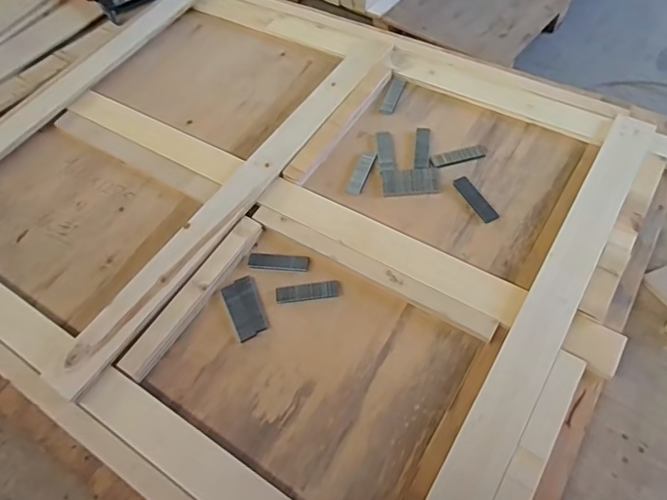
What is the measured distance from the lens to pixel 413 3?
6.786ft

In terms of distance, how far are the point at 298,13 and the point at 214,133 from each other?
0.41 metres

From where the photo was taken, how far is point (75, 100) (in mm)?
1103

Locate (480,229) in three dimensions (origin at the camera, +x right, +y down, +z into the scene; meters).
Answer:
(0.258, -0.036, 0.868)

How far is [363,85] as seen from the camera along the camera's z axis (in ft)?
3.48

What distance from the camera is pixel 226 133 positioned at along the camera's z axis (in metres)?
1.05

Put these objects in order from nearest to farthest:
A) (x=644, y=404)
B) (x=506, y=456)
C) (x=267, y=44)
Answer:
(x=506, y=456)
(x=644, y=404)
(x=267, y=44)

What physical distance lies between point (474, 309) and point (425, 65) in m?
0.59

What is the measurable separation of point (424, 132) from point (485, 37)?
1158mm

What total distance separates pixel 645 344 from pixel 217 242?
2.293 feet

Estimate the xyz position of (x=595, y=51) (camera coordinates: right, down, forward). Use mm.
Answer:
(1052, -796, 1988)

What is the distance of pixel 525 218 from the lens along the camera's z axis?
0.87 meters

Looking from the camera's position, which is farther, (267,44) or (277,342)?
(267,44)

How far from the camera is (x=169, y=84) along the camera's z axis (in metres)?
1.12

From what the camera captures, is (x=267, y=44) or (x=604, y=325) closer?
(x=604, y=325)

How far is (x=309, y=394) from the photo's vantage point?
743 mm

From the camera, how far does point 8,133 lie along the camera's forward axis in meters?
1.06

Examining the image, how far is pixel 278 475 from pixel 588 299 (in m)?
0.53

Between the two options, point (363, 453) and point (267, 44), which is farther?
point (267, 44)

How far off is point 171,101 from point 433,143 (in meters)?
0.58

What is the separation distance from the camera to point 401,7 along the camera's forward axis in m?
2.06

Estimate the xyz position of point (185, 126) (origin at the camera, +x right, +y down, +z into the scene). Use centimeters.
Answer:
(-31.9, -26.6, 106.5)

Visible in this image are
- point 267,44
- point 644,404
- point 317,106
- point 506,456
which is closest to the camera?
point 506,456
